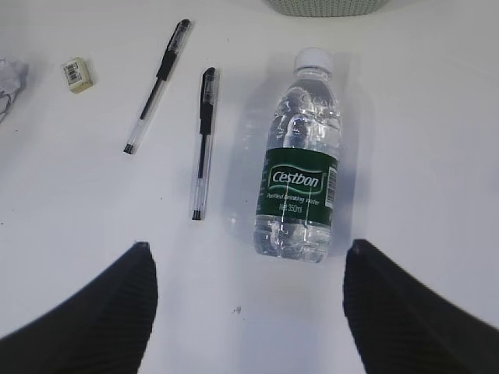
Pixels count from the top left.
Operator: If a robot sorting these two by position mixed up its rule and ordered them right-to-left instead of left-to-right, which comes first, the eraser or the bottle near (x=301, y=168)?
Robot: The bottle.
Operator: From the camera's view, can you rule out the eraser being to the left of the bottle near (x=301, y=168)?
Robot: No.
